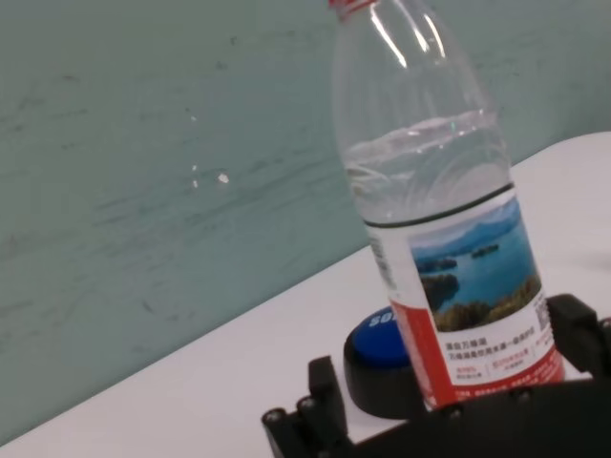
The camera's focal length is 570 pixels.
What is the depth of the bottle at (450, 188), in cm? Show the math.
Physical span ≈ 5.8 cm
Edges: (360, 216), (508, 171)
Apparent span = √((508 - 360)² + (216 - 171)²) = 155 px
Distance = focal length · physical span / apparent span = 570 · 5.8 / 155 = 21.3 cm
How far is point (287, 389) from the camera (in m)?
0.382
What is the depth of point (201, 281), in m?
0.512
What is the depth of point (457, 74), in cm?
21.1
